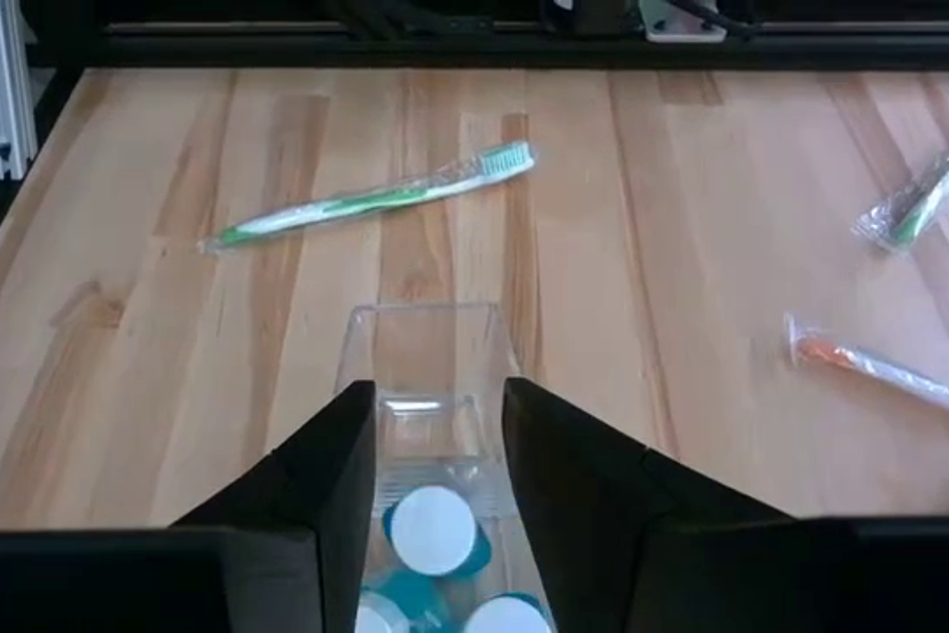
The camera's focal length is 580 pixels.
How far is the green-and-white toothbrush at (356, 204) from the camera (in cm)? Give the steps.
Actual size ≈ 19.5 cm
Edges: (203, 249), (531, 154)
Size in the image = √((531 − 203)² + (249 − 154)²) = 341 px
Distance = focal length × actual size / size in the image = 580 × 19.5 / 341 = 33.2 cm
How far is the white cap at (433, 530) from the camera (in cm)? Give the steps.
Actual size ≈ 2.2 cm
Edges: (402, 499), (464, 561)
Size in the image = √((464 − 402)² + (561 − 499)²) = 88 px
Distance = focal length × actual size / size in the image = 580 × 2.2 / 88 = 14.5 cm
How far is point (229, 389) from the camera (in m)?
0.28
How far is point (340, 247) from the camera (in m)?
0.32
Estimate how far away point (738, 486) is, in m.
0.25
